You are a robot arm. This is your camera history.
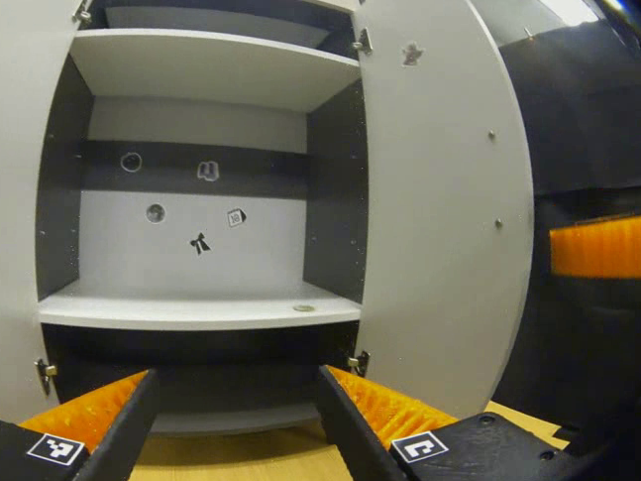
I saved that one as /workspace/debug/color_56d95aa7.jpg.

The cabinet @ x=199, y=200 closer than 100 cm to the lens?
Yes

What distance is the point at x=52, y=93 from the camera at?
Approx. 25.4 cm

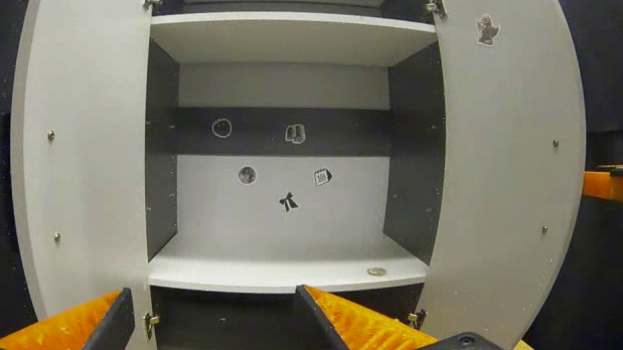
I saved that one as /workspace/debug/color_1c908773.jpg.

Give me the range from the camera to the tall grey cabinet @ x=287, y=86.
Approx. 70.2 cm

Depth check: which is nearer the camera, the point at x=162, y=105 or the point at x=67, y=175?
The point at x=67, y=175

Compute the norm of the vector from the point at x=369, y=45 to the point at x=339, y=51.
Approx. 7.0 cm

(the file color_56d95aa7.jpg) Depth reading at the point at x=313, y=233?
Approx. 69.2 cm

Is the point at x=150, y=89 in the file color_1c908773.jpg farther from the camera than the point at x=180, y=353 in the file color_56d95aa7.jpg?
No

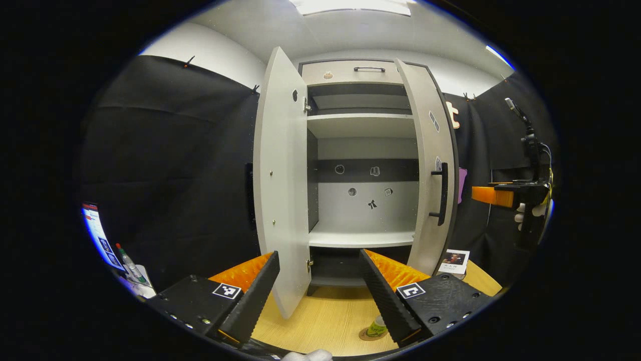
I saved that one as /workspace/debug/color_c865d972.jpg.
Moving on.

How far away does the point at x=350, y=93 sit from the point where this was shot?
Approx. 53.3 cm

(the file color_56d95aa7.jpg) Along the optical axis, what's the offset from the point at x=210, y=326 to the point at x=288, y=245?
Approx. 32.9 cm

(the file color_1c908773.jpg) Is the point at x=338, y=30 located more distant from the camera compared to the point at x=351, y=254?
No

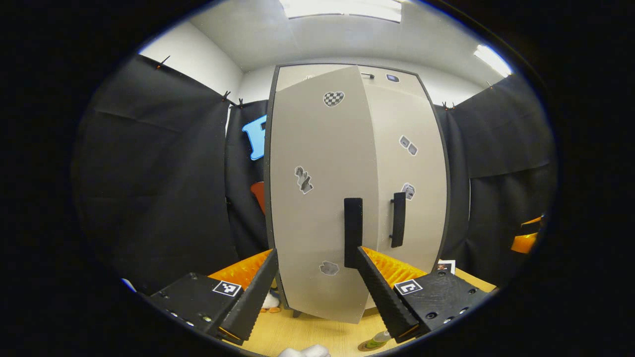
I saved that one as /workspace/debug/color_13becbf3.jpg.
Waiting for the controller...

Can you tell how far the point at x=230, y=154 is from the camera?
Approx. 100.1 cm

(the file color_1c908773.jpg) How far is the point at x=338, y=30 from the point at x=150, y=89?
Approx. 33.4 cm

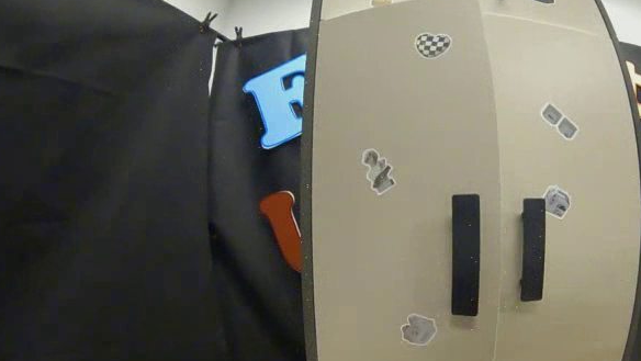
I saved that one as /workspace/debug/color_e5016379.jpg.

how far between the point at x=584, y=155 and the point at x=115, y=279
Approx. 105.0 cm

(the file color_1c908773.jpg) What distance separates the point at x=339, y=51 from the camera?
Approx. 60.1 cm

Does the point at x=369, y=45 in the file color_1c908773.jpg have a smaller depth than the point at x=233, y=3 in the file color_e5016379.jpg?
Yes

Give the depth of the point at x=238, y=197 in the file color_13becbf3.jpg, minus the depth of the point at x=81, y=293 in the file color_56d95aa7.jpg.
60.6 cm

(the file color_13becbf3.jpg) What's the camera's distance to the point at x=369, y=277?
Approx. 10.2 cm

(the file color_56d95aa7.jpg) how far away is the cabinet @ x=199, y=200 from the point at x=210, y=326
Approx. 33.6 cm

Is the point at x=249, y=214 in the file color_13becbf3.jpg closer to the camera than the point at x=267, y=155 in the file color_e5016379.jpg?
Yes

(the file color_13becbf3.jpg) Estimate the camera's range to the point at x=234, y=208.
Approx. 100.1 cm

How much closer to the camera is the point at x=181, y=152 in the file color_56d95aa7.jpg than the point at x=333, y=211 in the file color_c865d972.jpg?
16.7 cm

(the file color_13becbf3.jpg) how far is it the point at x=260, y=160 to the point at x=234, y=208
Approx. 42.8 cm

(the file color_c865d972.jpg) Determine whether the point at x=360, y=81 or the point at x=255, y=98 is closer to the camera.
The point at x=360, y=81

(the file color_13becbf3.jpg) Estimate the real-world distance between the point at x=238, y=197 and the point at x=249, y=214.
Approx. 15.8 cm

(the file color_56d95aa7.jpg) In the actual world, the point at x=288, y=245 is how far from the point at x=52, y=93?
Approx. 57.9 cm

